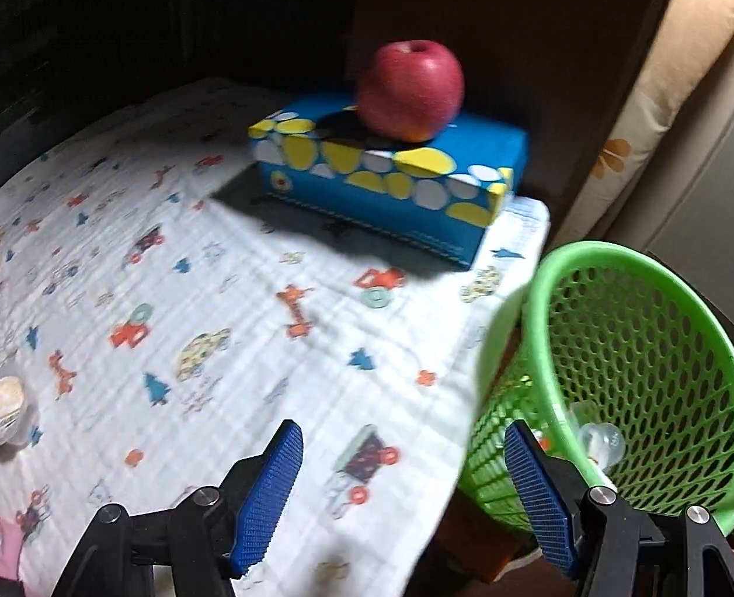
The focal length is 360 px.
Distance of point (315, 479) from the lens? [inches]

7.3 in

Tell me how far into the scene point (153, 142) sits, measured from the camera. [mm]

443 mm

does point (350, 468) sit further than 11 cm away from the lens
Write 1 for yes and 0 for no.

1

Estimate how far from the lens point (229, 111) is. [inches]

19.8 in

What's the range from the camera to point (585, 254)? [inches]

10.2 in

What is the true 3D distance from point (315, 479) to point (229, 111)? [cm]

55.5 cm

